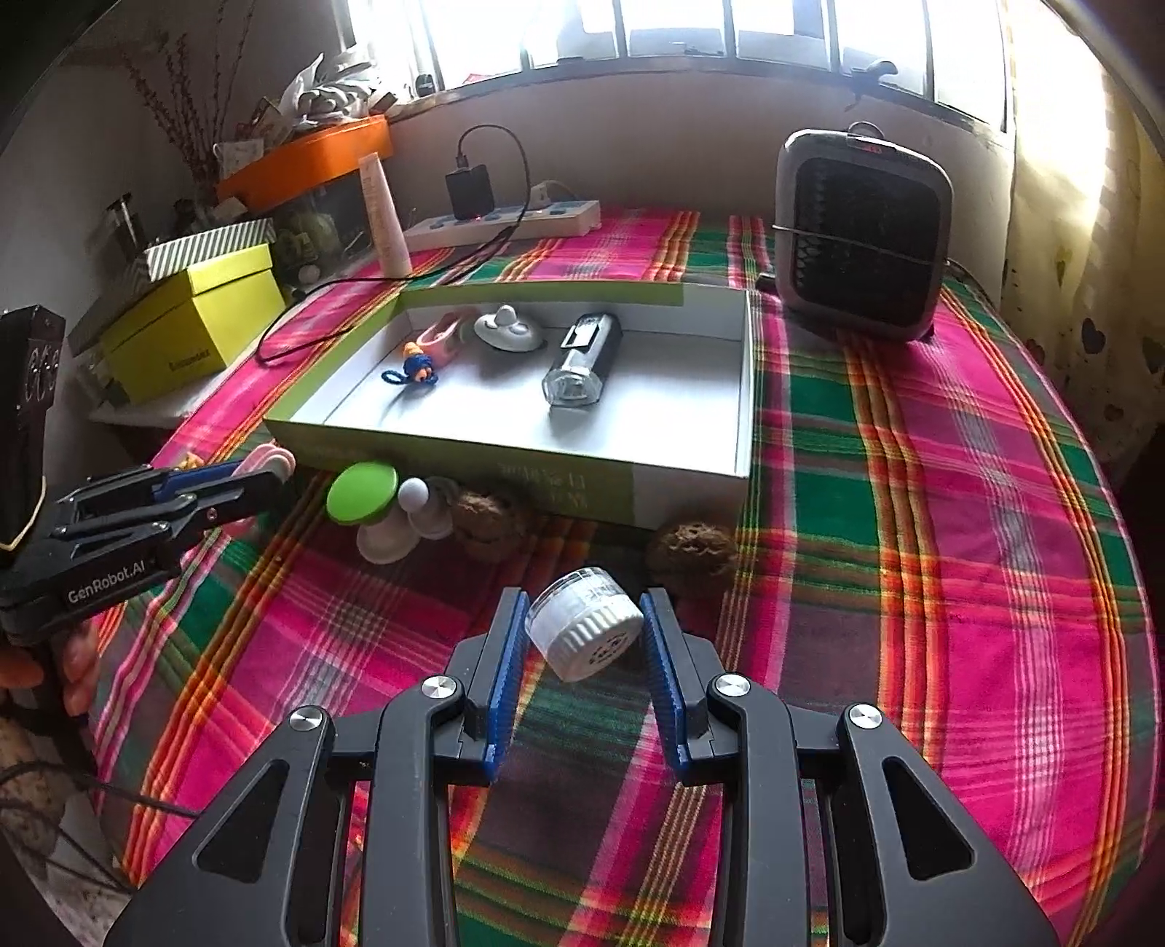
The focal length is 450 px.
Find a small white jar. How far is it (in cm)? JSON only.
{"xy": [587, 623], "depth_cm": 10.2}
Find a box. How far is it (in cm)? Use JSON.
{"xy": [692, 452], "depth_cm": 18.9}
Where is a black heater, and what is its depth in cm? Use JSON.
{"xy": [863, 237], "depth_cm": 19.6}
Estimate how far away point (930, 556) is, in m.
0.139
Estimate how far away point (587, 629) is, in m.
0.101
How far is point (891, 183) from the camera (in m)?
0.163
